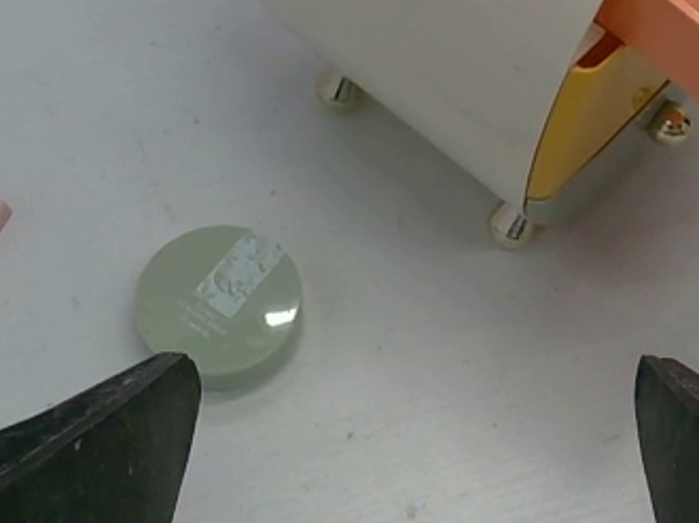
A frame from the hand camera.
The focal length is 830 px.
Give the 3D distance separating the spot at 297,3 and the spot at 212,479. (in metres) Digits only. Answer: 0.214
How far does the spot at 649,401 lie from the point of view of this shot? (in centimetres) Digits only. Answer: 13.5
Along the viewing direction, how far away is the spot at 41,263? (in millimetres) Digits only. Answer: 430
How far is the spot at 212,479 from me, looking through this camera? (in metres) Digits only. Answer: 0.381
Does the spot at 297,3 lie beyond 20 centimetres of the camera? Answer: yep
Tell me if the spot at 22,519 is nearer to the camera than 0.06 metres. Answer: nope
